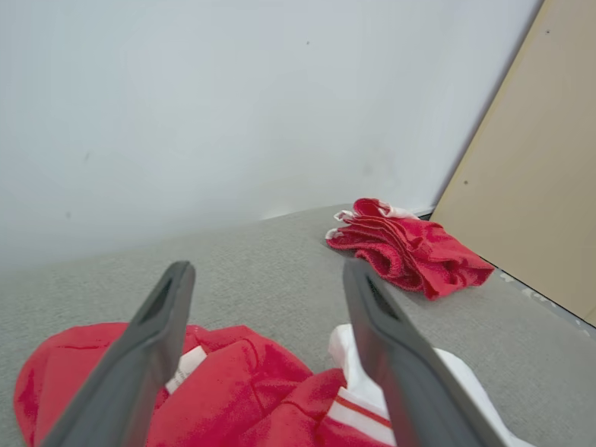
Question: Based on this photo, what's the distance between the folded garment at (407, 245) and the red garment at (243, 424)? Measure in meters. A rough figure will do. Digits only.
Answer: 0.27

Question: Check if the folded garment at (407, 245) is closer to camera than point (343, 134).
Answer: yes

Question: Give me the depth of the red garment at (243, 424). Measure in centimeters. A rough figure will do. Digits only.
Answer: 19

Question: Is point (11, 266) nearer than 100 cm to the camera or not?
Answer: yes

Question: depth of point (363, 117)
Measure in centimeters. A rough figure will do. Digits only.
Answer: 93

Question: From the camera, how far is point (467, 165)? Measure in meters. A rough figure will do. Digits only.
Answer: 1.36

